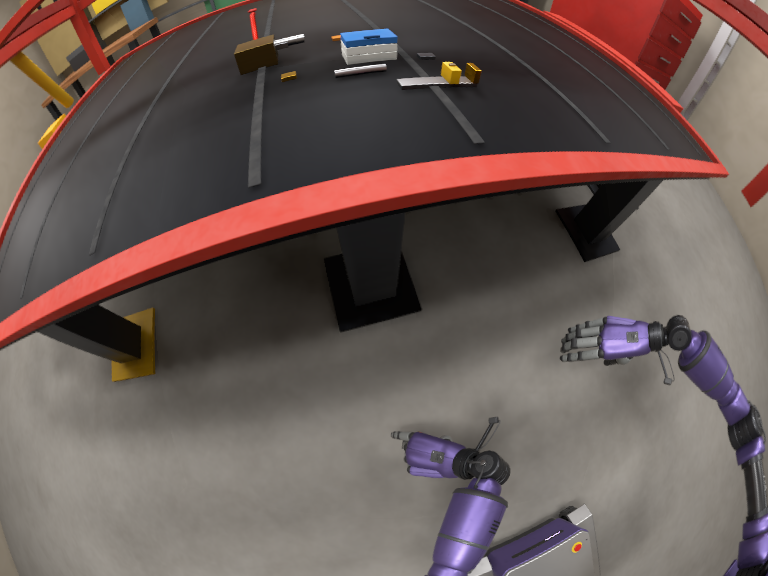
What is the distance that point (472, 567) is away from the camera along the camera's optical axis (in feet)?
1.347

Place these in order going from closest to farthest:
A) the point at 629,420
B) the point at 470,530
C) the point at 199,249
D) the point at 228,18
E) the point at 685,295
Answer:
the point at 199,249, the point at 470,530, the point at 629,420, the point at 228,18, the point at 685,295

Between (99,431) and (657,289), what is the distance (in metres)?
3.476

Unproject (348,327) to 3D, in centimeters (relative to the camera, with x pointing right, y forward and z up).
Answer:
(-14.7, 120.0, -16.4)

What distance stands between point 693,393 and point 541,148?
6.499 feet

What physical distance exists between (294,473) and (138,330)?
1.079 meters

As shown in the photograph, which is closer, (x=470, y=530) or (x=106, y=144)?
(x=470, y=530)

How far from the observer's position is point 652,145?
0.570 metres

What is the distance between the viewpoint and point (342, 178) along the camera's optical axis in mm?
404

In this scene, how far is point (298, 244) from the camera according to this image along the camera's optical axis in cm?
138.4

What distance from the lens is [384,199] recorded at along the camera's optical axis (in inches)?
15.29

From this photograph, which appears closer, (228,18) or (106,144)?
(106,144)

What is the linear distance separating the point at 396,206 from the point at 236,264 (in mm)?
1202

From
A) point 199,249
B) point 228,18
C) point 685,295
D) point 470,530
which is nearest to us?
point 199,249

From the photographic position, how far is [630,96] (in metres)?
0.723

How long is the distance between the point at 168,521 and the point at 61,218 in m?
1.372

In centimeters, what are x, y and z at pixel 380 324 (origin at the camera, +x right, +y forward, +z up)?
(-1.5, 122.7, -15.4)

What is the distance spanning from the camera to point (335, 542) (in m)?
0.850

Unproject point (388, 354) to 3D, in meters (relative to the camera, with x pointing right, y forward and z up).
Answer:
(0.018, 1.176, -0.272)

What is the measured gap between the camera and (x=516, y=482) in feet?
3.103

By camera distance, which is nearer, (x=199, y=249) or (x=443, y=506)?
(x=199, y=249)

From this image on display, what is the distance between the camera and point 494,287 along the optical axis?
129.8cm

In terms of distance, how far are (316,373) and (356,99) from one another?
39.00 inches
